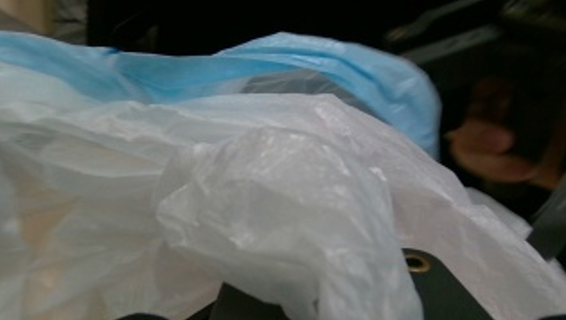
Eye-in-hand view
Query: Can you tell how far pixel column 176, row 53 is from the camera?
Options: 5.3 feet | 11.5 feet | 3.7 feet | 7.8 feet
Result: 5.3 feet
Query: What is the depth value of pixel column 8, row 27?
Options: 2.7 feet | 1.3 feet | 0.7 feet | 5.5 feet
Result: 5.5 feet
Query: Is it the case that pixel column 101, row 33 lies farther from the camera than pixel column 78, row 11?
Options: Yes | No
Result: No
